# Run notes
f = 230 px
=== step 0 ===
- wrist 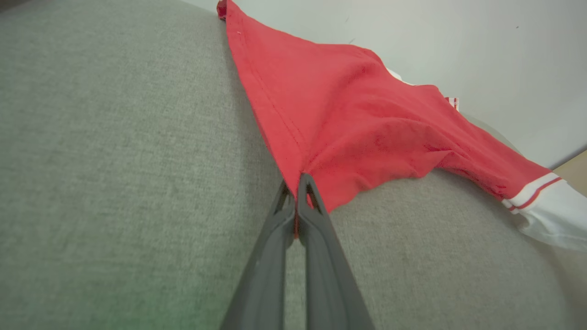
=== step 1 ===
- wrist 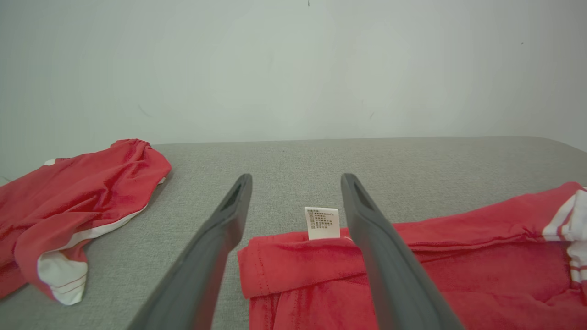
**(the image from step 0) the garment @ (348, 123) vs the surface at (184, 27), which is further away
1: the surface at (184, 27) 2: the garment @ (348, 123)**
1: the surface at (184, 27)

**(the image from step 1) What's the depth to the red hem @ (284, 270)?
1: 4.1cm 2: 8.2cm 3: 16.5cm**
3: 16.5cm

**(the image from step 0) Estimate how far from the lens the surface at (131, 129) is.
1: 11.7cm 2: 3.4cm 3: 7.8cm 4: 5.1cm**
1: 11.7cm

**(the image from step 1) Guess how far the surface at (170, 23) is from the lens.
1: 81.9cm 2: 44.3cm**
2: 44.3cm

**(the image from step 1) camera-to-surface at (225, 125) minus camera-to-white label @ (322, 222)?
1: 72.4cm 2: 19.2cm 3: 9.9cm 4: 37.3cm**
4: 37.3cm

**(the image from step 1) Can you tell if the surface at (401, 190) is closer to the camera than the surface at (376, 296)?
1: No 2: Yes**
1: No

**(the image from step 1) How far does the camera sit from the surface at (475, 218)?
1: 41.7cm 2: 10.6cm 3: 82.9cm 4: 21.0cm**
4: 21.0cm

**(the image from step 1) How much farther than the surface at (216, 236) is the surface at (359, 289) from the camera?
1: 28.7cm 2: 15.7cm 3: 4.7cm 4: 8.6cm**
4: 8.6cm

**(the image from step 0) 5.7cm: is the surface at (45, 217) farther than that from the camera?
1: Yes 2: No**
1: Yes

